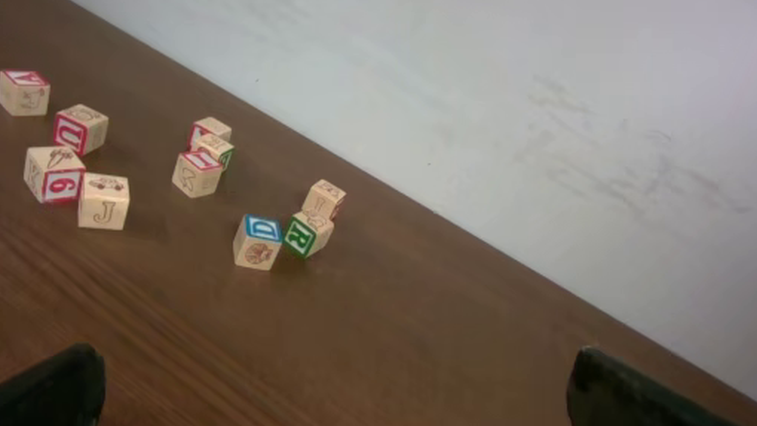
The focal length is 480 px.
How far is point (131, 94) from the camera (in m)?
0.56
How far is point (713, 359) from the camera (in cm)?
57.7
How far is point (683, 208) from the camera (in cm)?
54.0
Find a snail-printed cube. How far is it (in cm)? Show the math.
Position in the image: (52, 164)
Edges: (24, 175), (82, 175)
Span in the image = 82 - 24 = 58 px
Physical span: about 4.2 cm
Depth = focal length * physical span / span in the image = 480 * 4.2 / 58 = 34.8 cm
